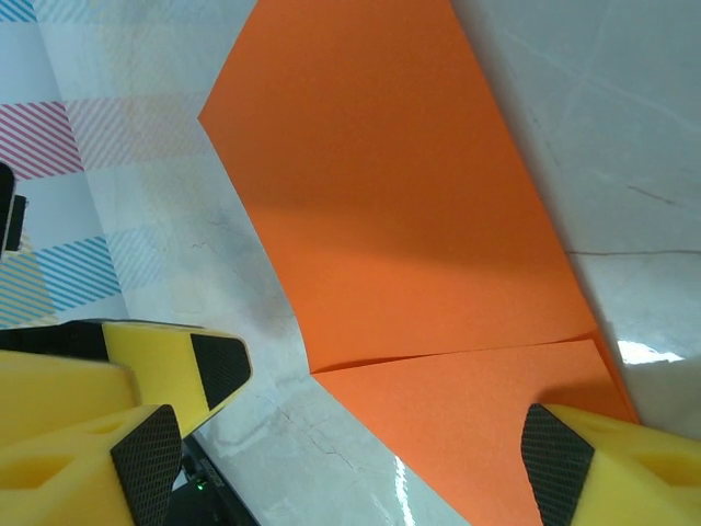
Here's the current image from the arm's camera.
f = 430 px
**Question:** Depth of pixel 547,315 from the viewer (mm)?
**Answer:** 86 mm or so.

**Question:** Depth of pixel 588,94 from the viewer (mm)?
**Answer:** 70 mm or so.

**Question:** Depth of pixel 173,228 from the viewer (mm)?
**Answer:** 281 mm or so.

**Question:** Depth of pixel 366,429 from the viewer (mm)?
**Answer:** 160 mm or so.

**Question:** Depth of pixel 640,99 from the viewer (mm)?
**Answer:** 64 mm or so.

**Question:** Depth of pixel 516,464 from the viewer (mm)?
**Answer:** 103 mm or so.

